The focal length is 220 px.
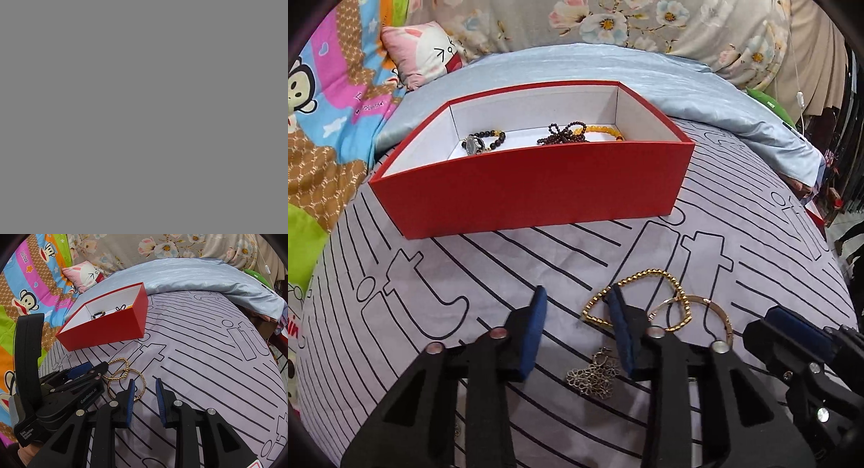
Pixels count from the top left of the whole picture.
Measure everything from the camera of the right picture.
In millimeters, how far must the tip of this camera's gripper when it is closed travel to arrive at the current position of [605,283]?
19

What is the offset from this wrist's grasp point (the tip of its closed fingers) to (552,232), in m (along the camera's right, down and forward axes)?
(-0.017, -0.035, 0.027)

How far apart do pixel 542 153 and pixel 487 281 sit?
86 millimetres

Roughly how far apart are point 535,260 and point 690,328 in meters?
0.109

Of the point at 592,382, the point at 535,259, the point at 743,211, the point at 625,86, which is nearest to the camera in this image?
the point at 592,382

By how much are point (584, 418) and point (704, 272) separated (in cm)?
12.1

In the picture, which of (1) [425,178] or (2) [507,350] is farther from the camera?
(1) [425,178]

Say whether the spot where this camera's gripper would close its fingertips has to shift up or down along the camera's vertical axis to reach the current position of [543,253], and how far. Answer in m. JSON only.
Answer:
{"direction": "up", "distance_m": 0.021}

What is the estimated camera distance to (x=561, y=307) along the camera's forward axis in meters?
0.123

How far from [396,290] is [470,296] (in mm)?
68

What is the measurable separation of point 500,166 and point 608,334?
112 mm

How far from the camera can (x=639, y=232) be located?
157 millimetres

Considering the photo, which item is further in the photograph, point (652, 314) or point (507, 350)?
point (652, 314)

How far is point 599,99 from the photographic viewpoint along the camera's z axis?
0.820ft

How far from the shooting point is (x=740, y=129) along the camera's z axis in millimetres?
314

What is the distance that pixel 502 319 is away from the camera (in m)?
0.118

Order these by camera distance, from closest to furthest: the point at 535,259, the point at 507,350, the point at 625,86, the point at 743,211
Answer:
the point at 507,350, the point at 535,259, the point at 743,211, the point at 625,86

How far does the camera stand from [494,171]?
119 mm

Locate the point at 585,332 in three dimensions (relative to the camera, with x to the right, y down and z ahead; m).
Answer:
(0.005, 0.055, 0.115)

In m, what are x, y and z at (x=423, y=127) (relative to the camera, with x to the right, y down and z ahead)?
(-0.161, -0.112, 0.172)

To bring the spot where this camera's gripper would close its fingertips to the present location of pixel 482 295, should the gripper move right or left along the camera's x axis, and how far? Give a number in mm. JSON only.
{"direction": "left", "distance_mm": 58}

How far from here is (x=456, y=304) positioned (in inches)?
4.80

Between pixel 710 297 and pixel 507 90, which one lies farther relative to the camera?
pixel 507 90

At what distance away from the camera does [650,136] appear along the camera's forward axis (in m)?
0.182

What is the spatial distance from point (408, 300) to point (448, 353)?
0.087m

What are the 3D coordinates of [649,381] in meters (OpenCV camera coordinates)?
(0.039, 0.080, 0.096)

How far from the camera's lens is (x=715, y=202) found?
0.180 meters
